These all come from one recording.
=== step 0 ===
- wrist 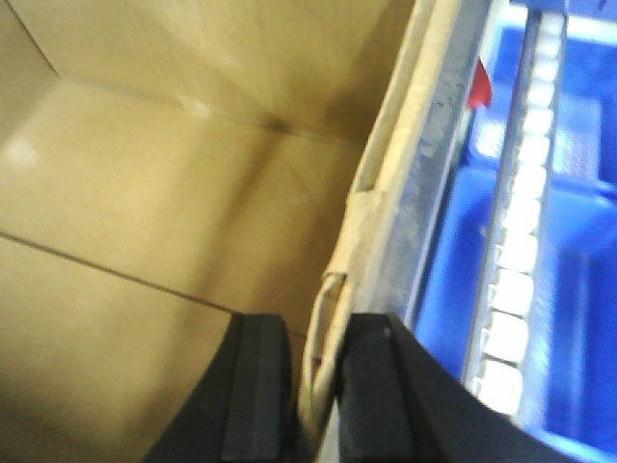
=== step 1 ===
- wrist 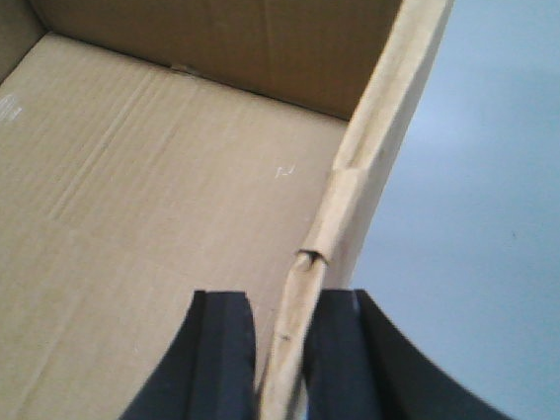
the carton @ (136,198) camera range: 319 mm
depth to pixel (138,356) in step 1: 274 mm
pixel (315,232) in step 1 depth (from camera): 104 mm
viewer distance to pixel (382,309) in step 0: 268 mm
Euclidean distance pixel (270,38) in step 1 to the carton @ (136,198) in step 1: 133 mm
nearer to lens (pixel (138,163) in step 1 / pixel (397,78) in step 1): pixel (397,78) in step 1
